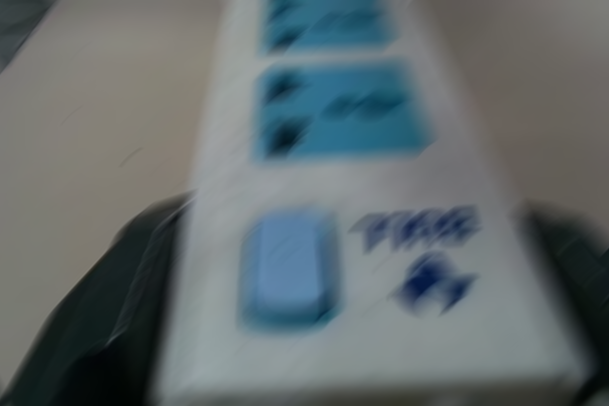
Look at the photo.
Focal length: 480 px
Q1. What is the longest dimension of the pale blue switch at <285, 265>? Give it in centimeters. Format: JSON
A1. {"result_cm": 1.7}

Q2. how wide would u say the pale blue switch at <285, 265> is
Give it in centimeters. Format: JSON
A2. {"result_cm": 1.0}

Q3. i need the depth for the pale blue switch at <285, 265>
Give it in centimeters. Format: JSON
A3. {"result_cm": 6.7}

